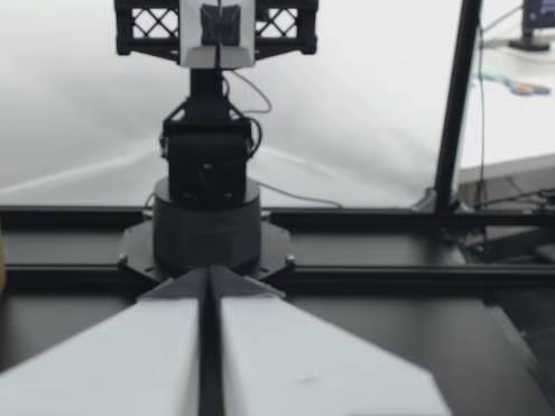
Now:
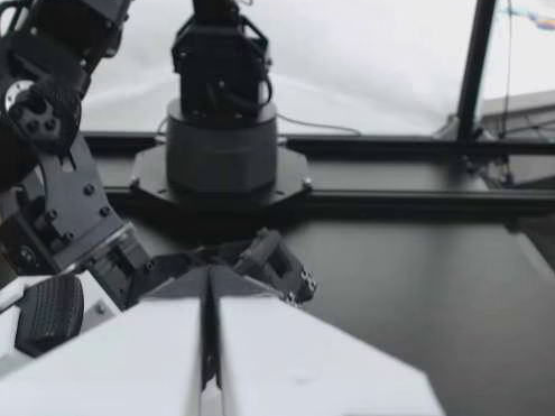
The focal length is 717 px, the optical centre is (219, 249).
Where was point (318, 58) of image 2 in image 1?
[300, 133]
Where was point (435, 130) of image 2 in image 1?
[414, 203]
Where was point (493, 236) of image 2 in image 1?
[471, 309]
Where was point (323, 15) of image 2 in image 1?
[303, 92]
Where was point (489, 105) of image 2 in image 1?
[465, 174]
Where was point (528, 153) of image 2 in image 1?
[504, 223]
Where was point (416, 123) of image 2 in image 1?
[395, 195]
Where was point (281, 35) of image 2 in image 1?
[263, 110]
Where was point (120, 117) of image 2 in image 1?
[108, 190]
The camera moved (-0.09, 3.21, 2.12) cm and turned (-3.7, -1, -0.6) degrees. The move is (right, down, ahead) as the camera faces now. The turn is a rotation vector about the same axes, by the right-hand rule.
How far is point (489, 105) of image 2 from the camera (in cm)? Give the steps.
Same point in image 1: (465, 174)
Lens distortion: small
With the camera's turn undone = (465, 174) rotated by (3.7, 1, 0.6) degrees = (482, 129)
Parallax in y = 129 − 105 = 24 px
Pixels from centre = 129 − 249 = -120 px
Depth = (focal length × move down − pixels from centre × move ahead) ÷ parallax = (717 × 3.21 − (-120) × 2.12) ÷ 24 = (2301.57 − (-254.4)) ÷ 24 = 2555.97 ÷ 24 = 106.5 cm
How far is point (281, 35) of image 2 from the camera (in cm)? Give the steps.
Same point in image 1: (263, 110)
Lens distortion: small
With the camera's turn undone = (263, 110) rotated by (3.7, 1, 0.6) degrees = (278, 62)
Parallax in y = 62 − 35 = 27 px
Pixels from centre = 62 − 249 = -187 px
Depth = (focal length × move down − pixels from centre × move ahead) ÷ parallax = (717 × 3.21 − (-187) × 2.12) ÷ 27 = (2301.57 − (-396.44)) ÷ 27 = 2698.01 ÷ 27 = 99.9 cm
